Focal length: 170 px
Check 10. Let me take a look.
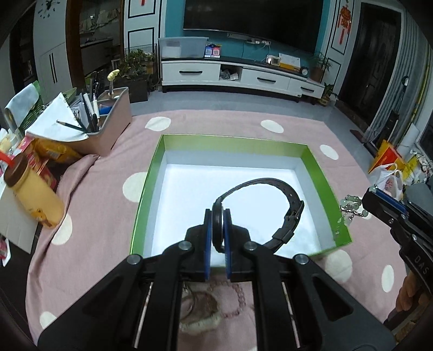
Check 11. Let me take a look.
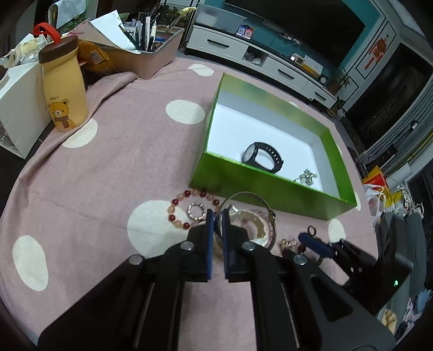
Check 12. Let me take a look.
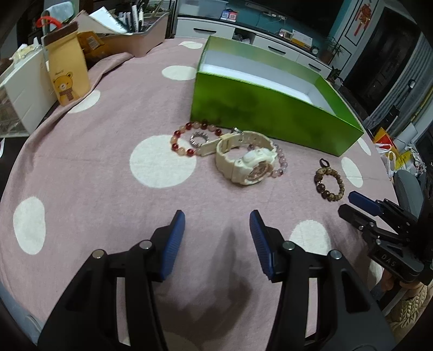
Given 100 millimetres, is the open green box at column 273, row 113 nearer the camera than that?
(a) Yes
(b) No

b

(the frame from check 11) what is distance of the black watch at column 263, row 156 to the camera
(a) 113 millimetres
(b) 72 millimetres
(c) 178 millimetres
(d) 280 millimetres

d

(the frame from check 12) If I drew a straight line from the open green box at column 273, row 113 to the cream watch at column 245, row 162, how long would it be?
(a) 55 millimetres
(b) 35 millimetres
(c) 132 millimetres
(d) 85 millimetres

d

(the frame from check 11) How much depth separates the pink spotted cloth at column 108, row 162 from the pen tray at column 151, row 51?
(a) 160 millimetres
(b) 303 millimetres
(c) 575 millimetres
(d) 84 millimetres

d

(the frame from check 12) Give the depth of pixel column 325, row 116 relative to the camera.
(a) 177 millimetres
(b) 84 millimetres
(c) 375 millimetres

a

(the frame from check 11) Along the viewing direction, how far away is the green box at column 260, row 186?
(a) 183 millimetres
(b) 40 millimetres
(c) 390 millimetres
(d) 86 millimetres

a

